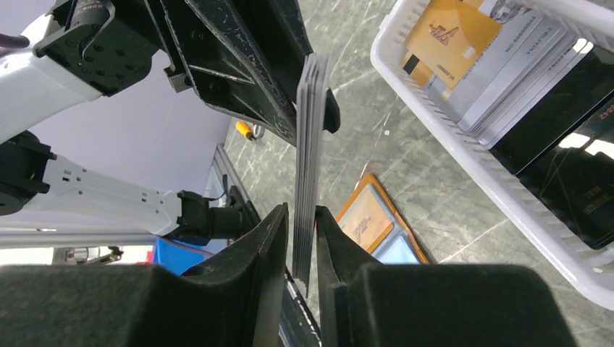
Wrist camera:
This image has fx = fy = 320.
Give me the position of the orange-gold card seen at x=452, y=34, taking the gripper's closed fingertip point as the reference, in centimeters along the camera axes (x right, y down, z forward).
=> (12.2, -13.3, 11.0)
